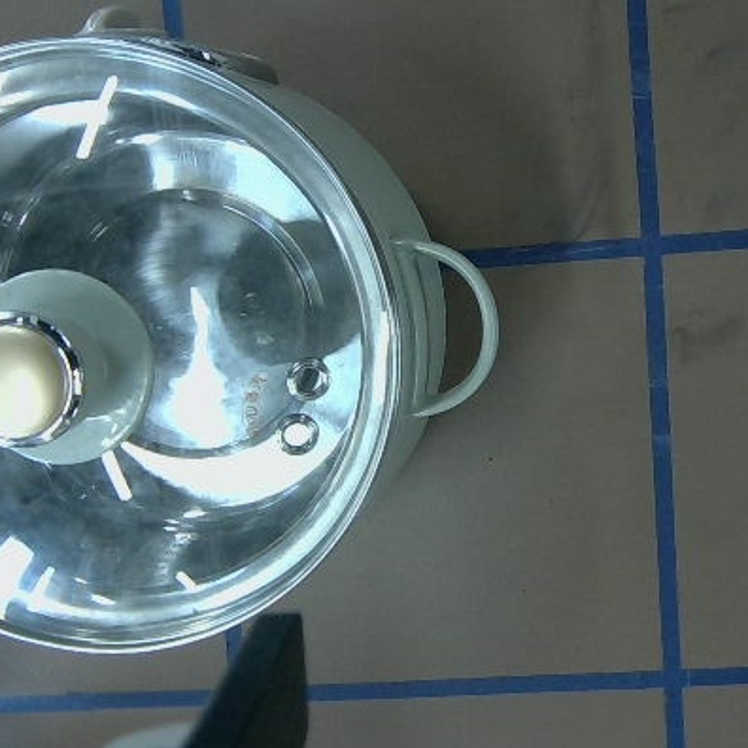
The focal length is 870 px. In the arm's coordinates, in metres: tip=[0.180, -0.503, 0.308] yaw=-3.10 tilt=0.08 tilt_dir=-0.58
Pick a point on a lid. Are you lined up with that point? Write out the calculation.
Lid: pixel (144, 340)
Where the gripper would land: (561, 384)
Offset right in the picture ≈ -0.148 m
Offset up in the picture ≈ 0.039 m
Picture right, in the arm's axes = (cos(yaw), sin(yaw)) = (cos(-3.10), sin(-3.10)) = (-0.999, -0.042)
Picture up, in the arm's axes = (-sin(yaw), cos(yaw)) = (0.042, -0.999)
Move = offset right * picture right + offset up * picture up = -0.148 * (-0.999, -0.042) + 0.039 * (0.042, -0.999) = (0.149, -0.033) m
Goal = tip + move = (0.180, -0.503) + (0.149, -0.033) = (0.329, -0.536) m
Distance to move = sqrt(0.149^2 + (-0.033)^2) = 0.153 m
Lined up (within 0.02 m)? 0.153 >= 0.02, so no
